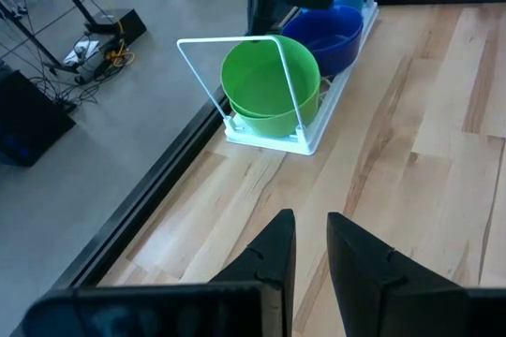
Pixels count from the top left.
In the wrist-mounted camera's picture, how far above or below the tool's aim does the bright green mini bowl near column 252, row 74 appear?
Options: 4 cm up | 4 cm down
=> 4 cm up
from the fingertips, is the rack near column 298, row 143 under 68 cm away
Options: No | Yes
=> Yes
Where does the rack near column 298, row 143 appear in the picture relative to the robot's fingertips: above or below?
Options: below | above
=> above
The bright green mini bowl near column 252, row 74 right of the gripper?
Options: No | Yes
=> No
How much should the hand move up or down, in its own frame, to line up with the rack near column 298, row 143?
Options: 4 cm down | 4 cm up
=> 4 cm down
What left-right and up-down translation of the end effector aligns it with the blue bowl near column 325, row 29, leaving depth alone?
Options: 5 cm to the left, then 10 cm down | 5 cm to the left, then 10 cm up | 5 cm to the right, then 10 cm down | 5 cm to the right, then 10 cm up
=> 5 cm to the right, then 10 cm up
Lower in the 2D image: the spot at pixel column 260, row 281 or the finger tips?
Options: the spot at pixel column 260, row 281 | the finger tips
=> the spot at pixel column 260, row 281
